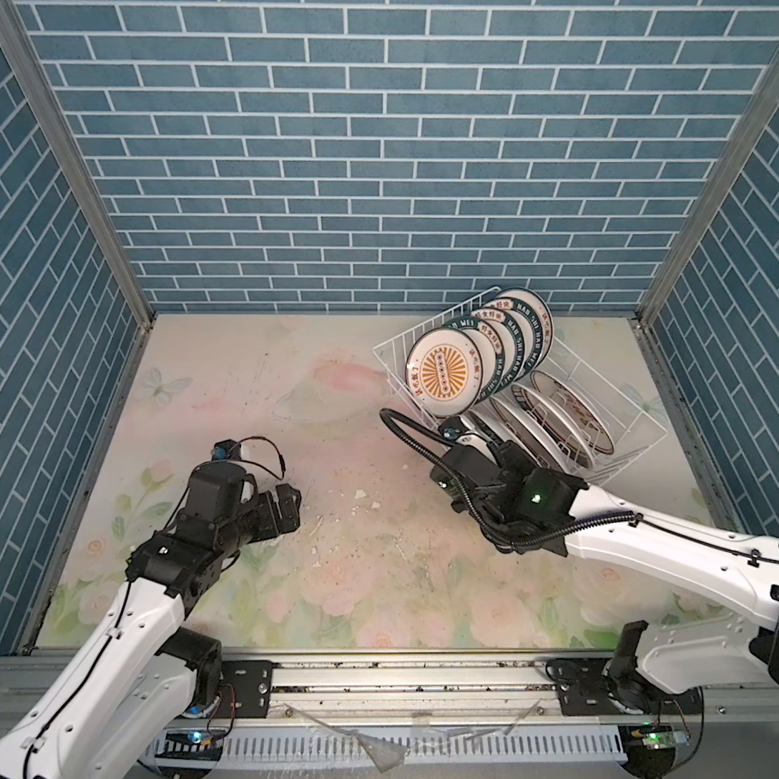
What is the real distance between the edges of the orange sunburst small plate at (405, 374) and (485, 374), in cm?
17.0
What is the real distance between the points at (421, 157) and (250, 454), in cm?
61.2
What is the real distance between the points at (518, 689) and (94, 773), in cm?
55.4
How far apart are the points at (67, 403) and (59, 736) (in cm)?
66.4
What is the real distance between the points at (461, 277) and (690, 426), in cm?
57.8
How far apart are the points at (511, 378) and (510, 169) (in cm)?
39.5
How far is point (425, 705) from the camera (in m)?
0.744
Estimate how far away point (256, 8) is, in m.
0.787
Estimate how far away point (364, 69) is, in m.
0.850
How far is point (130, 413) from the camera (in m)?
1.064
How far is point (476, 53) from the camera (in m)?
0.833
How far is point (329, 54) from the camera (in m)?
0.833
